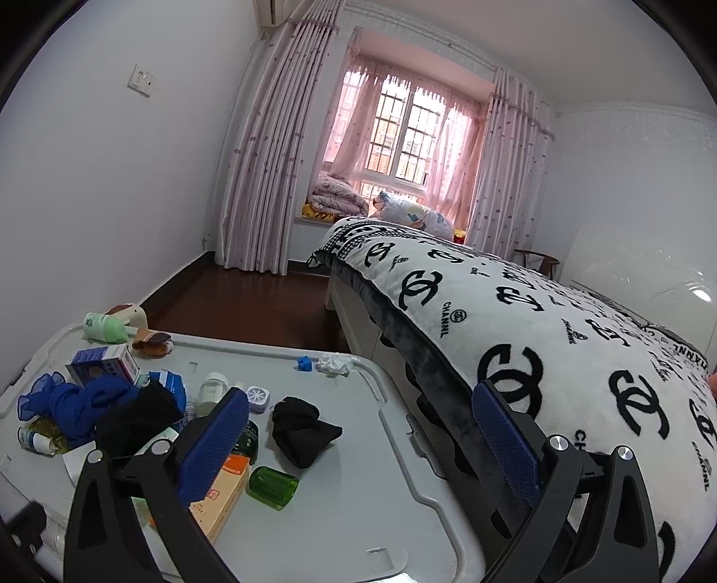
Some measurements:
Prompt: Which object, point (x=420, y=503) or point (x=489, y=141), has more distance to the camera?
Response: point (x=489, y=141)

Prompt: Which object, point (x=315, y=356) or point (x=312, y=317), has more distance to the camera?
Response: point (x=312, y=317)

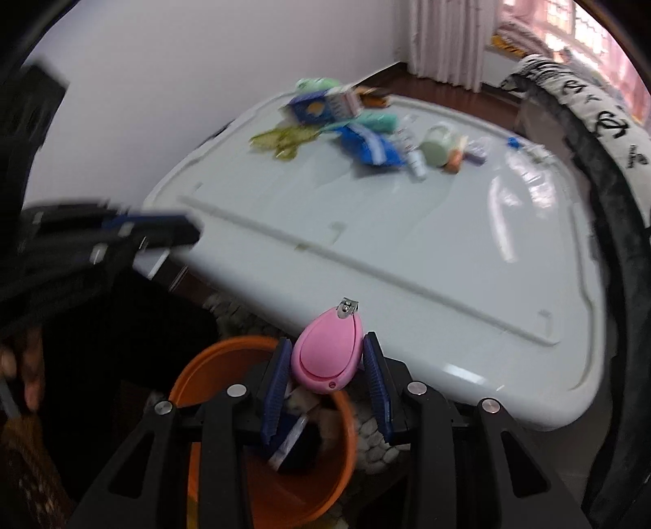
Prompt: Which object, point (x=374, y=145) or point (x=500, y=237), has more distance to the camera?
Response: point (x=374, y=145)

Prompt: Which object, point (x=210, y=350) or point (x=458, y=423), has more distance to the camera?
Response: point (x=210, y=350)

